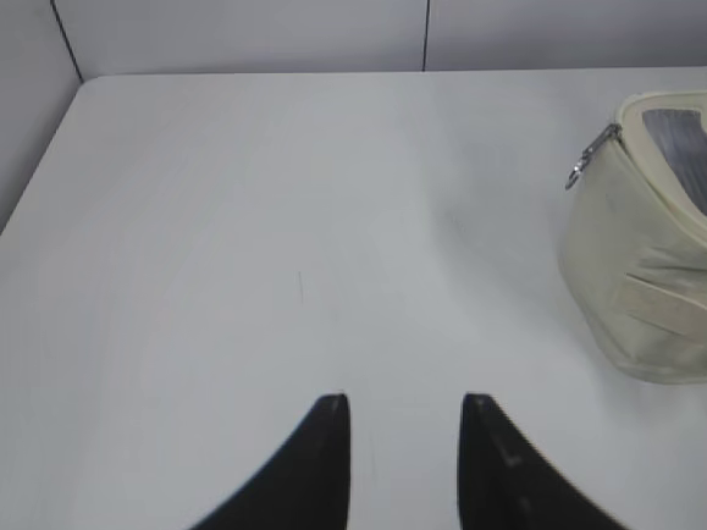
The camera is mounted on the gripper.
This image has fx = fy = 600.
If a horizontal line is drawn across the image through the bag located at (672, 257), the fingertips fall below it.
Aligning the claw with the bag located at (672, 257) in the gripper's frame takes 14 centimetres right and 3 centimetres down.
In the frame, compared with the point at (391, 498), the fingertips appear higher.
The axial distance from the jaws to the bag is 19 centimetres.
